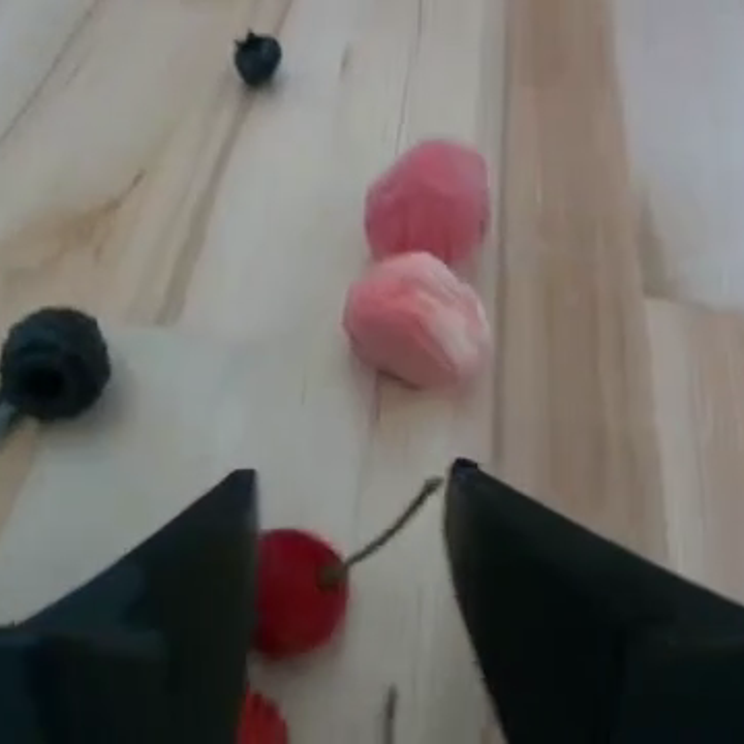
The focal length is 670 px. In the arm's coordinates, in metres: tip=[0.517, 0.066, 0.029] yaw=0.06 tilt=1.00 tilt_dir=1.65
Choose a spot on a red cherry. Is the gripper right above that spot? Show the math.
Red cherry: at (300, 600)
Going straight down, the gripper lands at: (342, 558)
Gap right in the picture ~ -0.008 m
Gap up in the picture ~ -0.013 m
Picture right, in the arm's axes = (cos(yaw), sin(yaw)) = (cos(0.06), sin(0.06)) = (0.998, 0.060)
Picture up, in the arm's axes = (-sin(yaw), cos(yaw)) = (-0.060, 0.998)
Move = gap right * picture right + gap up * picture up = -0.008 * (0.998, 0.060) + (-0.013) * (-0.060, 0.998) = (-0.007, -0.013) m
Goal = tip + move = (0.517, 0.066) + (-0.007, -0.013) = (0.510, 0.053) m
Length of the move = sqrt((-0.007)**2 + (-0.013)**2) = 0.015 m
Lined up (within 0.02 m)? 0.015 < 0.02, so yes
